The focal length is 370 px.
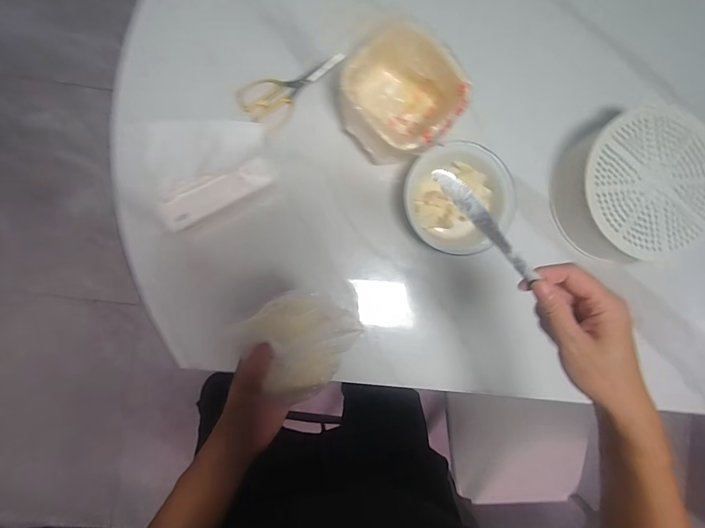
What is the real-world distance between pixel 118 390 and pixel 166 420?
8.24 inches

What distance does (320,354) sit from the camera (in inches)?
14.33

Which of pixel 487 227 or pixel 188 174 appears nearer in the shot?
pixel 487 227

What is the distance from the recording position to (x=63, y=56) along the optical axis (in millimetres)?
1265

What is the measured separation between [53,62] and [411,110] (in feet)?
4.438

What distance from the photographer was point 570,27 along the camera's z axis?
2.225 feet

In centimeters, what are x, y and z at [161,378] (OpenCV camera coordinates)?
(-69.6, 41.9, 135.1)

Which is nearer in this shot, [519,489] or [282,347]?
[282,347]

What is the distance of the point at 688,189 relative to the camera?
564 millimetres

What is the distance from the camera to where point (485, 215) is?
32.6 centimetres

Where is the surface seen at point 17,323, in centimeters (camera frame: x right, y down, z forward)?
(-113.2, 20.2, 125.8)

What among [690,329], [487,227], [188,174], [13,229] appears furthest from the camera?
[13,229]

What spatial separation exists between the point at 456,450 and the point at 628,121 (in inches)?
32.89

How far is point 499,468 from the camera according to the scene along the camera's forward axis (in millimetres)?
918

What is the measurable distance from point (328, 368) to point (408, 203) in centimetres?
30.5

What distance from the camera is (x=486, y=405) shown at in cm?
92.4

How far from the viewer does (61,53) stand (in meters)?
1.263

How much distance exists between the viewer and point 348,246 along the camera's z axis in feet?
2.038

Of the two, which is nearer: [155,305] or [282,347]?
[282,347]

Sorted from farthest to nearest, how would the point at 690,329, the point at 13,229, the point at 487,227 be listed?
the point at 13,229, the point at 690,329, the point at 487,227

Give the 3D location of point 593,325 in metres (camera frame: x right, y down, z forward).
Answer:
(0.212, 0.054, 0.320)

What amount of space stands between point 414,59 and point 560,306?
1.420ft

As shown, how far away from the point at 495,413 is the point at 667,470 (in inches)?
25.75
